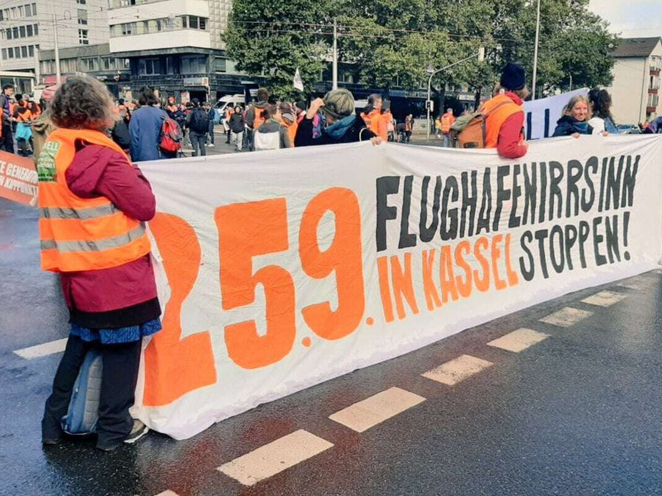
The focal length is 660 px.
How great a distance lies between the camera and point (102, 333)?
10.6ft

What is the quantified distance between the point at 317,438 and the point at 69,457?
1.24 metres

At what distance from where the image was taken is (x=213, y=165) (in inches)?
148

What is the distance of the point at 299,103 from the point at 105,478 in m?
46.4

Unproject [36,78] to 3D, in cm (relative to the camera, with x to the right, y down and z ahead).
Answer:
(-3317, -1915, 7538)

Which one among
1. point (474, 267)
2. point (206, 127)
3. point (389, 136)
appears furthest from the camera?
point (389, 136)

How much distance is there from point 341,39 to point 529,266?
166 feet

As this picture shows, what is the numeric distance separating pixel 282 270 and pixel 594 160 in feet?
12.8

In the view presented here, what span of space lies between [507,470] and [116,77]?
67726 mm

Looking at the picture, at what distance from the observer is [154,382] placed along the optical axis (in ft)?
11.6

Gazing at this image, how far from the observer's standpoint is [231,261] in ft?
12.6

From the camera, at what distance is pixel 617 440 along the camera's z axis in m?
3.46

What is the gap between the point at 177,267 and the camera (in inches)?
142

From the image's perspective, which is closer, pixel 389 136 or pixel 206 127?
pixel 206 127

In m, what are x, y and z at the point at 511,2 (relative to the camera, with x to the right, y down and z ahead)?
(15.69, -21.32, 57.05)

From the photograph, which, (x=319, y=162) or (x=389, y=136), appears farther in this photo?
(x=389, y=136)

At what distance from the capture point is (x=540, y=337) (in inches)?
200

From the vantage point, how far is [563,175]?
20.3 ft

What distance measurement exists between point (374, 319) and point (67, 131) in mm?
2416

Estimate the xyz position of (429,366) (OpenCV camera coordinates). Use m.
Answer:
(0.67, 0.81, 4.50)

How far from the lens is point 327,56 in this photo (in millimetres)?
56805

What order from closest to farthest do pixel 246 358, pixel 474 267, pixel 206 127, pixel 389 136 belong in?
pixel 246 358 → pixel 474 267 → pixel 206 127 → pixel 389 136

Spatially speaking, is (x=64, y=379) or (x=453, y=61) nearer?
(x=64, y=379)
